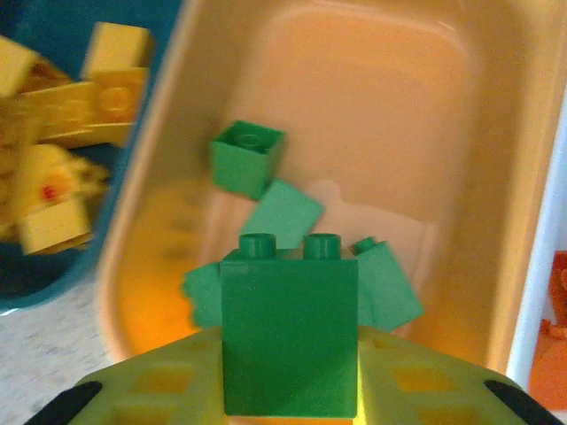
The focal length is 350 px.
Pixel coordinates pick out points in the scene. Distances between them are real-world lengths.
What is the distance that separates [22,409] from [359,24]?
31.0 centimetres

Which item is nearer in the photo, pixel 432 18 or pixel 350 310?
pixel 350 310

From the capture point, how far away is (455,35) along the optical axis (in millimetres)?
195

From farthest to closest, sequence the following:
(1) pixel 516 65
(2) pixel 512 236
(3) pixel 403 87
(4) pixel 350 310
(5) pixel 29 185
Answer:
1. (3) pixel 403 87
2. (5) pixel 29 185
3. (1) pixel 516 65
4. (2) pixel 512 236
5. (4) pixel 350 310

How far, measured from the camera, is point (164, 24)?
0.23 metres

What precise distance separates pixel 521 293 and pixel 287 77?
167 mm

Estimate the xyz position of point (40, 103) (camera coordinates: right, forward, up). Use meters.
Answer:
(-0.143, 0.200, 0.066)

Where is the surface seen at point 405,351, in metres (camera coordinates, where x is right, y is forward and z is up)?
(0.026, 0.074, -0.029)

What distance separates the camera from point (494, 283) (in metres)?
0.14

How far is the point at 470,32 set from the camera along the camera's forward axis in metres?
0.19

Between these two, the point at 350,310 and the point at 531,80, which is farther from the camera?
the point at 531,80

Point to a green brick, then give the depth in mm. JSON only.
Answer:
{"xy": [290, 340], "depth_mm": 79}

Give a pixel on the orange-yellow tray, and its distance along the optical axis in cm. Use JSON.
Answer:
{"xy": [496, 133], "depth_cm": 16.5}

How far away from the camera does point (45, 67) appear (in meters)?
0.21

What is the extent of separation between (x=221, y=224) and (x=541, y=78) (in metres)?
0.17

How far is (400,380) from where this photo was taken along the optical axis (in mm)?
70

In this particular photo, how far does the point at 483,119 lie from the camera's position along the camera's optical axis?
0.18 m

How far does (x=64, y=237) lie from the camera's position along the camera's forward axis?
0.17 m

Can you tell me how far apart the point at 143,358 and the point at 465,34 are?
0.719 feet
